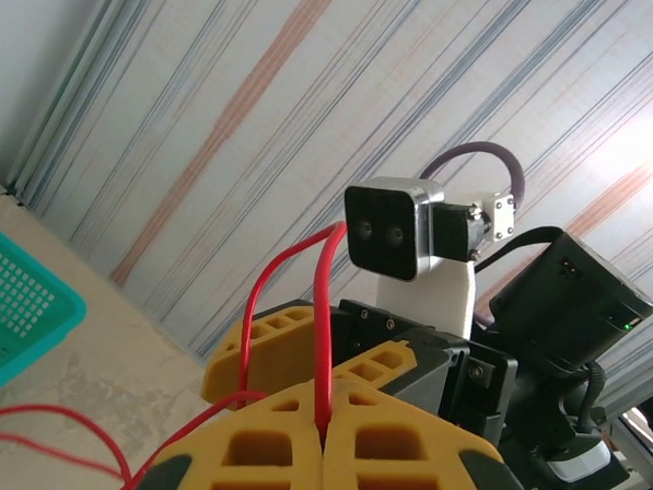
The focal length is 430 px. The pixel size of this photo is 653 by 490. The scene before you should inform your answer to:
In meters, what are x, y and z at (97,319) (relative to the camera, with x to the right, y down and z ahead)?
(-0.375, 0.123, 0.687)

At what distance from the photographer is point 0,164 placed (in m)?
0.798

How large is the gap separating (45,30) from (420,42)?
602 millimetres

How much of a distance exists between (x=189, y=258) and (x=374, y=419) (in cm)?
76.6

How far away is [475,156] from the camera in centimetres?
65.8

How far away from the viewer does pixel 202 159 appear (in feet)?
2.403

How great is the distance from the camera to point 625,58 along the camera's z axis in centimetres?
58.9

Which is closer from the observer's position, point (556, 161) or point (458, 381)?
point (458, 381)

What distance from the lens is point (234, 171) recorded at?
72.9cm

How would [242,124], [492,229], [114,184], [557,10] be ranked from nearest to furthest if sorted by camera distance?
[492,229] < [557,10] < [242,124] < [114,184]

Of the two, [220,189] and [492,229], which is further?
[220,189]

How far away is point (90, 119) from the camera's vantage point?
745mm

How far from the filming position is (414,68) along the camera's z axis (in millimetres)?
637

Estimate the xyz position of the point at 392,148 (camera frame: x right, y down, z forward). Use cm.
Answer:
(10.3, -15.3, 67.5)

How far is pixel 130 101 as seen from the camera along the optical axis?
72.3 cm

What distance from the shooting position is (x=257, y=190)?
28.82 inches

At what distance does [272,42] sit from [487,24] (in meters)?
0.317

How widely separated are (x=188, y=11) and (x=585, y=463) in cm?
74.8

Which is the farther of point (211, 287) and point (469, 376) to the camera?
point (211, 287)

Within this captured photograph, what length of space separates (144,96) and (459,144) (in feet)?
1.731

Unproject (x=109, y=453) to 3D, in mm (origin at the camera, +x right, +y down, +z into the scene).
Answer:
(-285, 274, 549)

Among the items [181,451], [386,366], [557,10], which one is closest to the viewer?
[181,451]

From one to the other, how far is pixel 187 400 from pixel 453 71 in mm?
664
